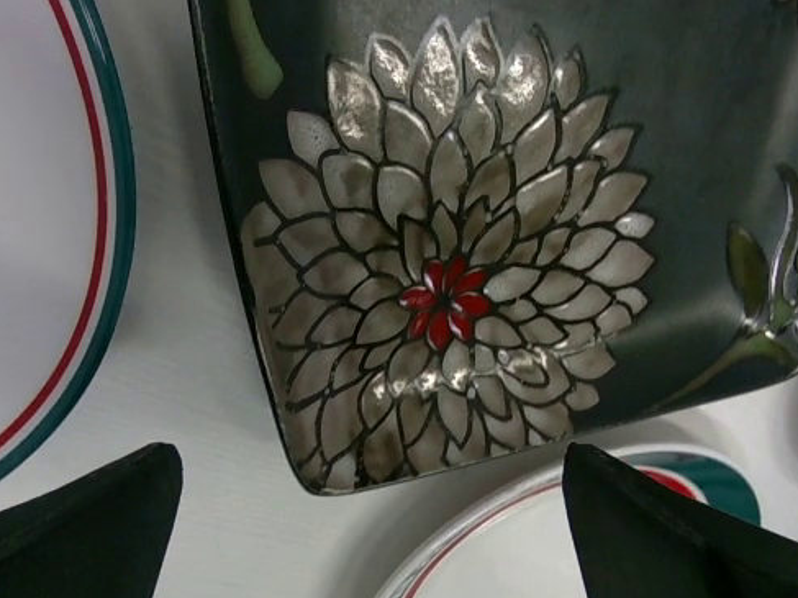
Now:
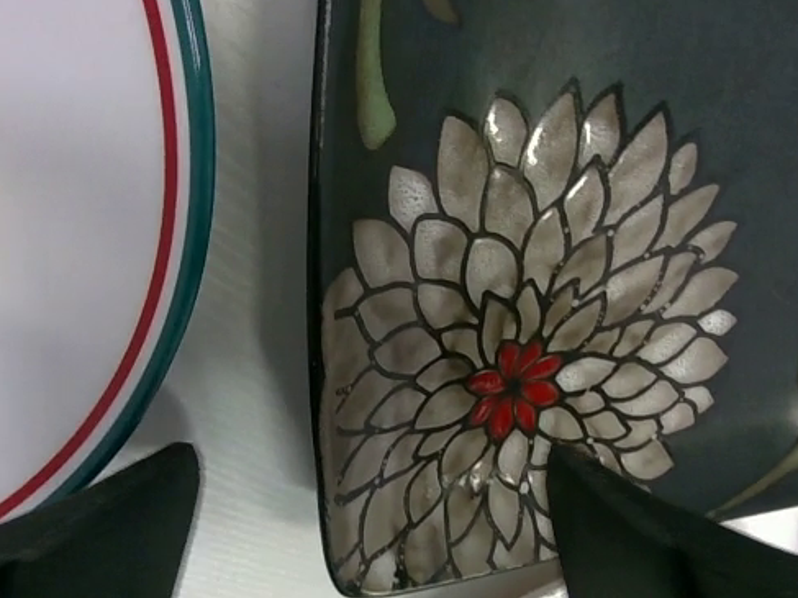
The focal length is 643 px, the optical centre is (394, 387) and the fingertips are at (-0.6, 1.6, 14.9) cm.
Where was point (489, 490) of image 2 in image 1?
[437, 397]
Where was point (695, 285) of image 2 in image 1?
[605, 192]
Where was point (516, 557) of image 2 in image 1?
[469, 455]
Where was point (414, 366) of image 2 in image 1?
[345, 287]
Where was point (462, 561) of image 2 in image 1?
[418, 460]
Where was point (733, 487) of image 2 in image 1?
[677, 380]
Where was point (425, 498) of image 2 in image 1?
[377, 406]
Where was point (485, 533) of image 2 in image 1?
[438, 434]
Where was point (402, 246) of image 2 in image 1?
[311, 180]
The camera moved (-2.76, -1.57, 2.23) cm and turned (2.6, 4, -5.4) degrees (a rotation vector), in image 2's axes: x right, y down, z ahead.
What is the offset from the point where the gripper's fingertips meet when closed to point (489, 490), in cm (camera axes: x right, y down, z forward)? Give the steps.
Same point in image 1: (437, 397)
Lens distortion: small
With the camera's turn undone = (437, 397) rotated by (-2.6, -4, 5.4) degrees = (390, 428)
Parallax in x = 390 - 489 = -99 px
Pixels from centre = 390 - 394 = -4 px
Depth = (focal length * move right - pixels from centre * move ahead) / parallax = (643 * (-2.76) - (-4) * 2.23) / (-99) = (-1774.68 - (-8.92)) / (-99) = -1765.76 / (-99) = 17.8 cm
Right of the camera = (x - centre x) * depth / focal length = (489 - 394) * 17.8 / 643 = 2.6 cm
Down from the camera = (y - centre y) * depth / focal length = (490 - 387) * 17.8 / 643 = 2.9 cm
From the fingertips = (right, down, depth) - fingertips = (2.6, 2.9, 17.8) - (-0.6, 1.6, 14.9) = (3.2, 1.3, 2.9) cm
Would the fingertips close on that exact spot? no
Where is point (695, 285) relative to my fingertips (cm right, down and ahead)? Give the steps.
Same point in image 1: (605, 192)
Lens distortion: small
With the camera's turn undone = (605, 192) rotated by (-2.6, -4, 5.4) degrees = (570, 245)
Parallax in x = 570 - 695 = -125 px
Pixels from centre = 570 - 394 = 176 px
Depth = (focal length * move right - pixels from centre * move ahead) / parallax = (643 * (-2.76) - 176 * 2.23) / (-125) = (-1774.68 - 392.48) / (-125) = -2167.16 / (-125) = 17.3 cm
Right of the camera = (x - centre x) * depth / focal length = (695 - 394) * 17.3 / 643 = 8.1 cm
Down from the camera = (y - centre y) * depth / focal length = (285 - 387) * 17.3 / 643 = -2.7 cm
From the fingertips = (right, down, depth) - fingertips = (8.1, -2.7, 17.3) - (-0.6, 1.6, 14.9) = (8.7, -4.3, 2.4) cm
Would the fingertips close on that exact spot? no
